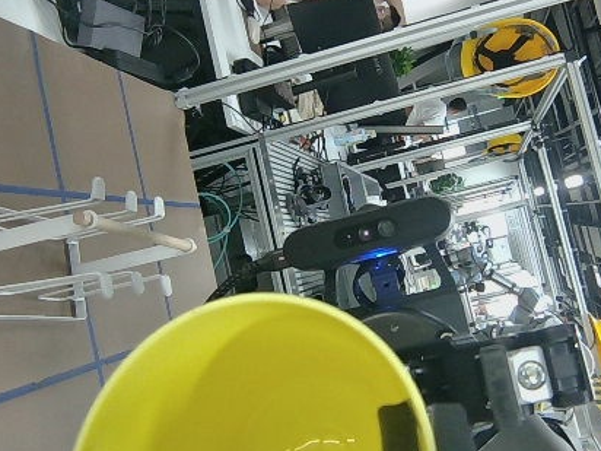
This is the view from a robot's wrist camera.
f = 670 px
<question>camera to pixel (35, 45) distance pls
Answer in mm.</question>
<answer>990 mm</answer>
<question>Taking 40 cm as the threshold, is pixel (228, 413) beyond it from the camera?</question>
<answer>no</answer>
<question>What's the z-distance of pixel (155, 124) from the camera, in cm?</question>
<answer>130.9 cm</answer>
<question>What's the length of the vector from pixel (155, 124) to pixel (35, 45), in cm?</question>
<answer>34.0 cm</answer>
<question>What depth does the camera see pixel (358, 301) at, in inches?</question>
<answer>13.8 in</answer>
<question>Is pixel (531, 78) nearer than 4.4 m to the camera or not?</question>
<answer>yes</answer>
